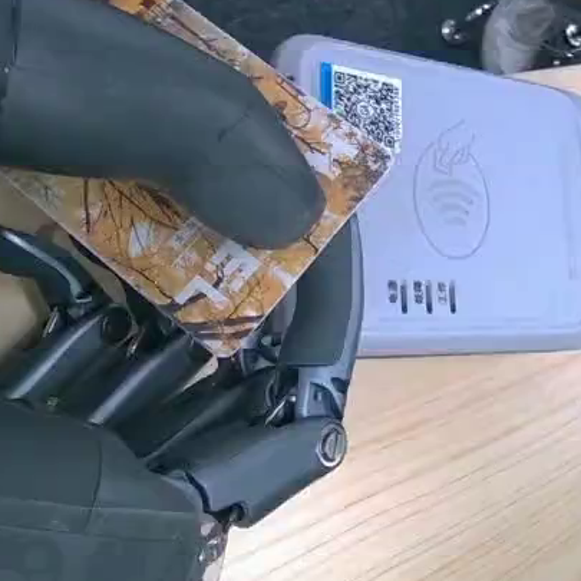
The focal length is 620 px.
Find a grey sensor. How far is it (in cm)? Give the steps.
Location: (494, 202)
Edge pixels: (442, 63), (454, 353)
Span in the image = √((454 - 442)² + (353 - 63)²) = 290 px
Actual span ≈ 8.2 cm
Depth = focal length × actual span / span in the image = 620 × 8.2 / 290 = 17.5 cm
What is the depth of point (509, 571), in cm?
21.1
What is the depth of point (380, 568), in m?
0.19
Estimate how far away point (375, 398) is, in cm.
19.2
